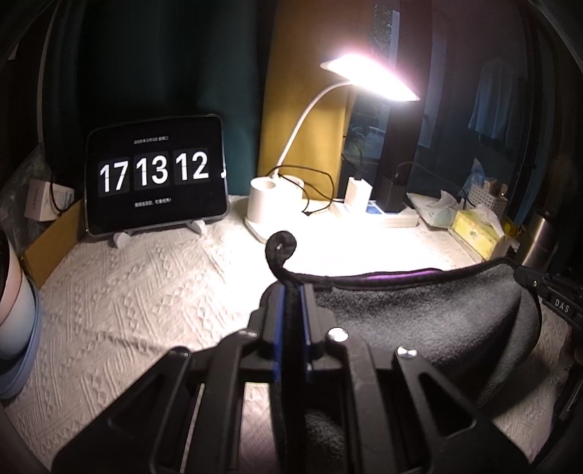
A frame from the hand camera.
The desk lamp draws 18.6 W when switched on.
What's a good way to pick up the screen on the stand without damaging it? Hold it by the edges, gently
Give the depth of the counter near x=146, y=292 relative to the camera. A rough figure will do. It's about 22 cm away.
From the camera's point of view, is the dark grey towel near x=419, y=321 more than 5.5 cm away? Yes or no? Yes
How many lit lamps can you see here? One
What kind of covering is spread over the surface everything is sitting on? It is a pale cloth with a raised, textured pattern.
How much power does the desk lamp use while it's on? 18.6 W
